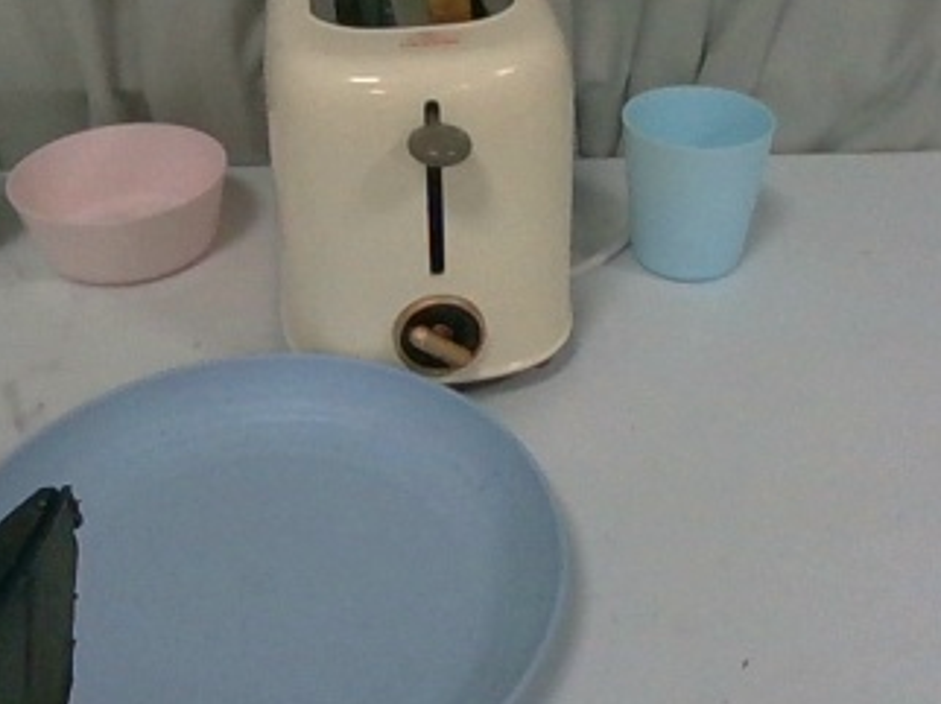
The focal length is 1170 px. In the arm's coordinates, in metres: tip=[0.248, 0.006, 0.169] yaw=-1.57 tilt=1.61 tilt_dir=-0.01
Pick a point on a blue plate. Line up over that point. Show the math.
Blue plate: at (264, 585)
Spot straight below the gripper: below the image
Error right in the image: about -0.069 m
Error up in the image: about 0.242 m
Image right, in the arm's axes = (cos(yaw), sin(yaw)) = (cos(-1.57), sin(-1.57)) = (0.001, -1.000)
Image up, in the arm's axes = (-sin(yaw), cos(yaw)) = (1.000, 0.001)
Move = error right * image right + error up * image up = -0.069 * (0.001, -1.000) + 0.242 * (1.000, 0.001) = (0.242, 0.069) m
New position = tip + move = (0.248, 0.006) + (0.242, 0.069) = (0.490, 0.075) m
Length of the move = sqrt(0.242^2 + 0.069^2) = 0.252 m
Lined up before moving (within 0.02 m)? 0.252 >= 0.02, so no
